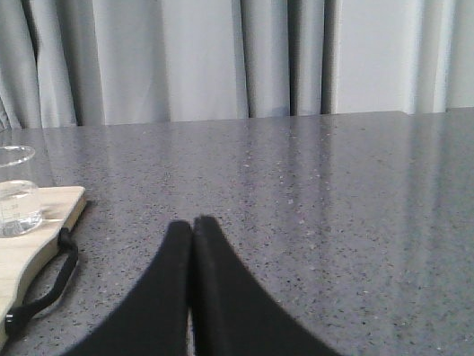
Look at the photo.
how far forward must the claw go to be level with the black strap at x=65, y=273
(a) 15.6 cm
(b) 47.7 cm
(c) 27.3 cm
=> a
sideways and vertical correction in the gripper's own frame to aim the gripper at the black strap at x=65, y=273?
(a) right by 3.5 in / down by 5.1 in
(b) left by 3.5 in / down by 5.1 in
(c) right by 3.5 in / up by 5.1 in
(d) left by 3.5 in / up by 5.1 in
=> b
